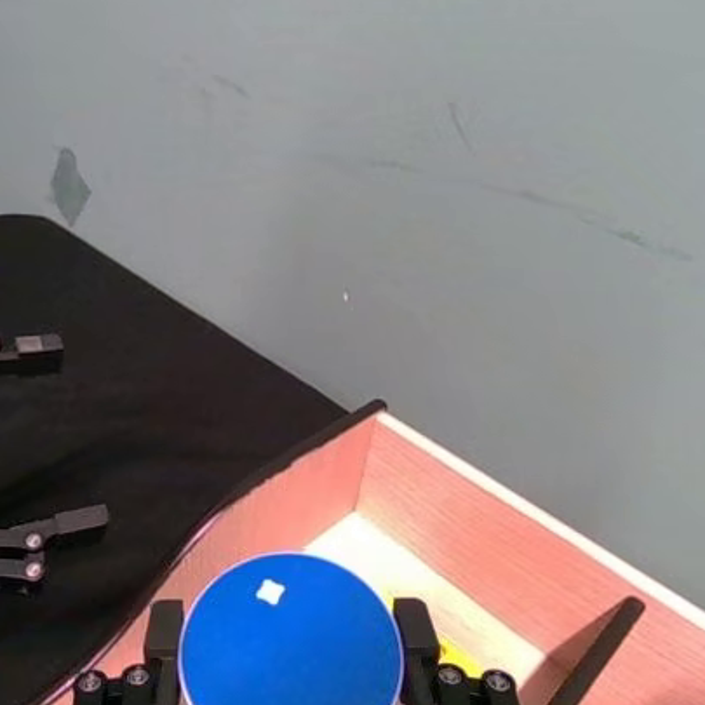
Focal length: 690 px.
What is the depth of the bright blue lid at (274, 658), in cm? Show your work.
Actual size ≈ 4.6 cm
Opposite edges: (180, 658), (401, 658)
Apparent size = 401 - 180 = 221 px
Depth = focal length * actual size / apparent size = 690 * 4.6 / 221 = 14.4 cm
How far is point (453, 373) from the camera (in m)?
0.423
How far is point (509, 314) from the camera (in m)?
0.378
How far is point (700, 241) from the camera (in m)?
0.296
